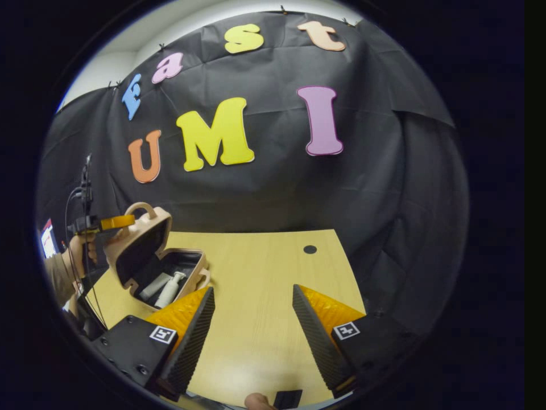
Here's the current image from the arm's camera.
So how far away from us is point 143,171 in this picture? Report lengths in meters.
Roughly 0.795 m from the viewpoint.

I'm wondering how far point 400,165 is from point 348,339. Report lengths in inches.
My estimate is 36.0 in.

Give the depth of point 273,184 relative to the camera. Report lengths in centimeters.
Somewhere near 78.5 cm.

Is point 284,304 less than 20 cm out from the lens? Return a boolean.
False

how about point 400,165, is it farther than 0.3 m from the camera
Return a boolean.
True

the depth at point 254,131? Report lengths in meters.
Around 0.701 m.

